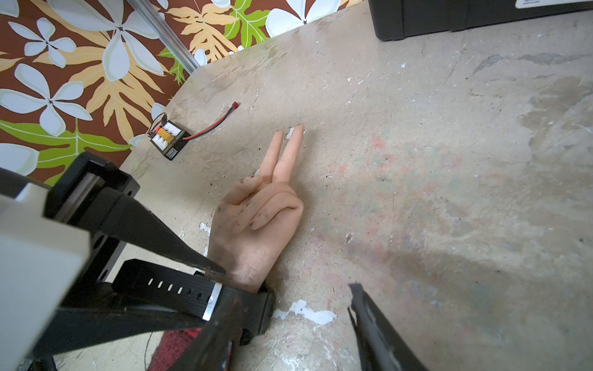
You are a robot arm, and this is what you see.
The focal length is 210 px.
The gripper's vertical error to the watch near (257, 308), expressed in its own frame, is 62 millimetres down.
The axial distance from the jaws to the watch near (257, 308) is 41 millimetres.
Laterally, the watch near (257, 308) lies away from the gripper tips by 30 millimetres to the left.
